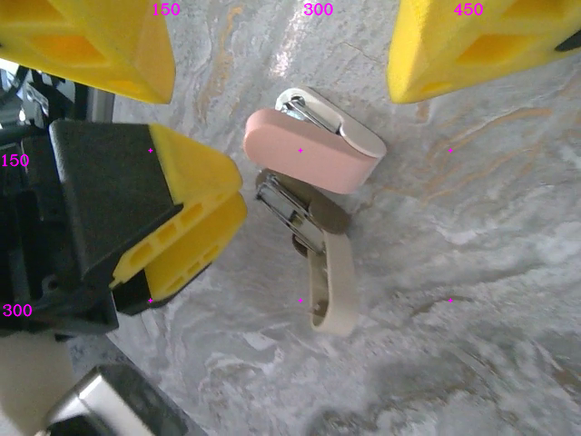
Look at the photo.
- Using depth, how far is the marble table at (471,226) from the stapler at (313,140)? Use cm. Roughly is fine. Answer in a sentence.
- I get 9 cm.
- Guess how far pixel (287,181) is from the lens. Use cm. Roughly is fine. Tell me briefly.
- About 22 cm from the camera.
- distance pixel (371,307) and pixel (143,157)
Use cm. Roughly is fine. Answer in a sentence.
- The distance is about 17 cm.
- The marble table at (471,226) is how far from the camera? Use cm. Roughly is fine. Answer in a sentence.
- It's 18 cm away.
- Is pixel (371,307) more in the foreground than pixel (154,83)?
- no
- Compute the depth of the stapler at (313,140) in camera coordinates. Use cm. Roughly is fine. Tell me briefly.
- Approximately 16 cm.
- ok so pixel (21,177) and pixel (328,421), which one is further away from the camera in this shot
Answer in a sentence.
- It would be pixel (328,421).
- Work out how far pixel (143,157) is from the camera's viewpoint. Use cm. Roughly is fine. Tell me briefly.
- Estimated at 12 cm.
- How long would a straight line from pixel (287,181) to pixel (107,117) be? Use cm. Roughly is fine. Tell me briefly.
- Estimated: 17 cm.
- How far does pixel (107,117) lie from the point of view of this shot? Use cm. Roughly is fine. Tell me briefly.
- About 29 cm from the camera.
